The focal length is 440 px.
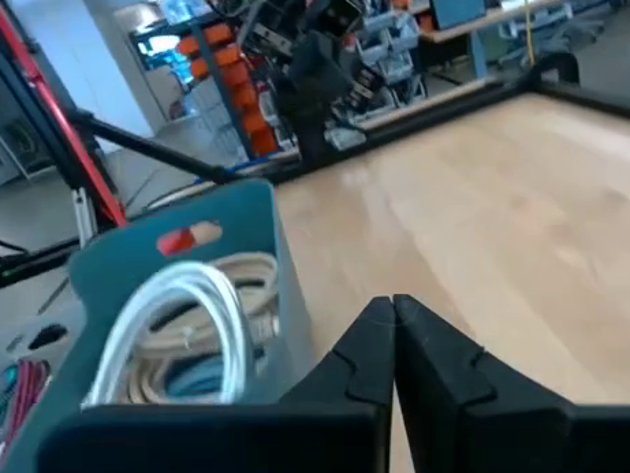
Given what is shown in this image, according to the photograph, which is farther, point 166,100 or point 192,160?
point 166,100

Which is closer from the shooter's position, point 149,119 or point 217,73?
point 217,73

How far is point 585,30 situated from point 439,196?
4417mm

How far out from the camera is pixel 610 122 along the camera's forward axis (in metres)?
0.52

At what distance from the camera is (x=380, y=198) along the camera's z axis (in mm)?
551

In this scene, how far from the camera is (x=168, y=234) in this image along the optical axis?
42.0 centimetres

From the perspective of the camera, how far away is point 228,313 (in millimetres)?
246

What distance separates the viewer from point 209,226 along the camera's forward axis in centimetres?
42.8

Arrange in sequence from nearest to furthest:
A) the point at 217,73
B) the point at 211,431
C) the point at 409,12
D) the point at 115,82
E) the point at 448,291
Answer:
the point at 211,431 < the point at 448,291 < the point at 409,12 < the point at 217,73 < the point at 115,82

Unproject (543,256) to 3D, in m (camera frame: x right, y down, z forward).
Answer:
(0.186, 0.016, 0.349)

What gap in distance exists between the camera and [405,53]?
2202 mm

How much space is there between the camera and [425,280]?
1.236 feet

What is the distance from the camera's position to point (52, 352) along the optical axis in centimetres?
39.6

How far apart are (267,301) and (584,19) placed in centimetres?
487.0

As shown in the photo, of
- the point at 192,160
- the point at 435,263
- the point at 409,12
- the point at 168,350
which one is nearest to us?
the point at 168,350

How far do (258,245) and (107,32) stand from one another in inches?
215.19

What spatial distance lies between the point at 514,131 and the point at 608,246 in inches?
11.94

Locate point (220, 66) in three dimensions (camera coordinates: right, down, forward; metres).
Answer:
(-0.571, -1.041, 2.755)

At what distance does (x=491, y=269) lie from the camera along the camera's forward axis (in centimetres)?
35.8

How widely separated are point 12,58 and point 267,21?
35.9 cm

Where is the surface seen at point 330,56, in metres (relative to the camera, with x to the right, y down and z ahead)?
(0.017, -0.190, 0.468)

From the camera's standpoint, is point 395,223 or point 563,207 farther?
point 395,223

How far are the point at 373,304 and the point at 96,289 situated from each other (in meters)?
0.35
